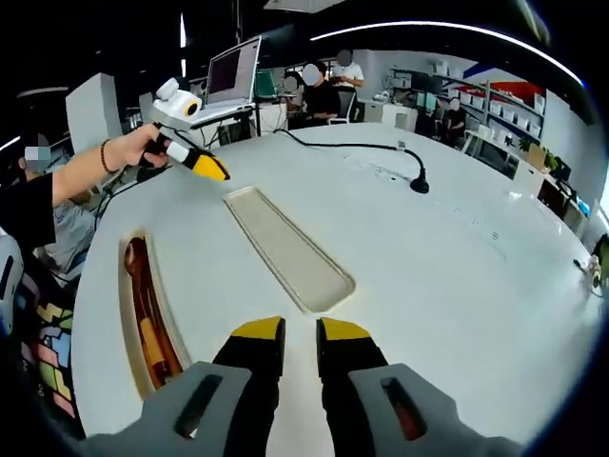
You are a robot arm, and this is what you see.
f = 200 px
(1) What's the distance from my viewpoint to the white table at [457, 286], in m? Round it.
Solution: 0.16 meters
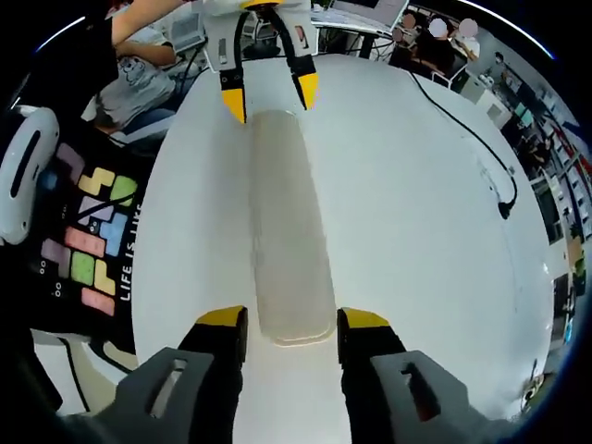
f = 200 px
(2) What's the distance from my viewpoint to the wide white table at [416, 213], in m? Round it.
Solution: 0.19 meters
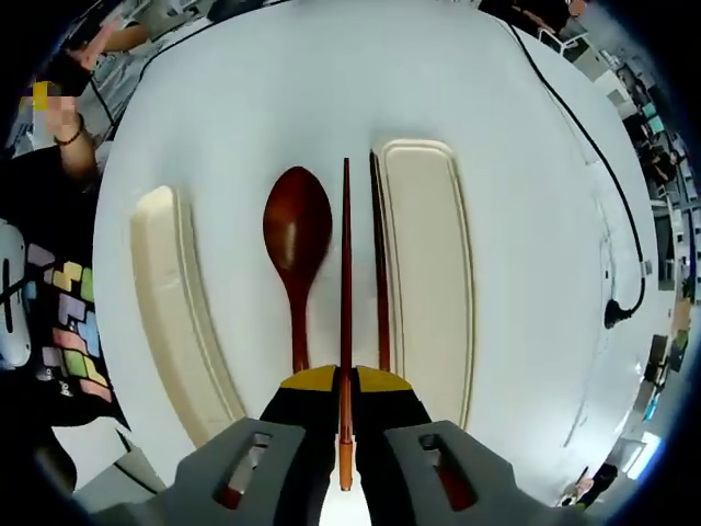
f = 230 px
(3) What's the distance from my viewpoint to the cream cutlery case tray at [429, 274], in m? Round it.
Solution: 0.13 meters
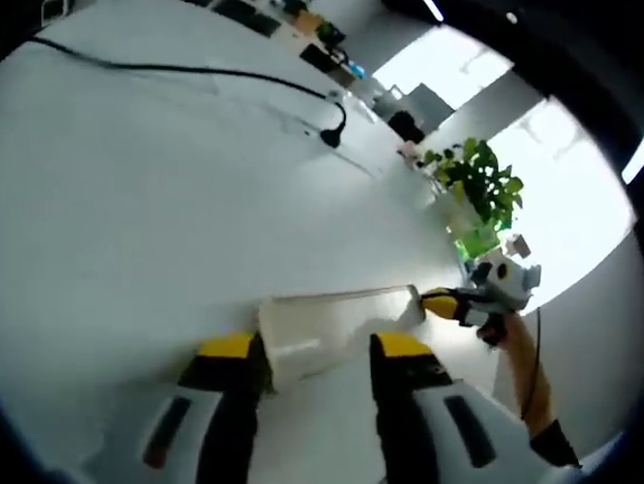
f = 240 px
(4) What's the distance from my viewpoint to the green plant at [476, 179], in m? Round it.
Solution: 0.70 meters
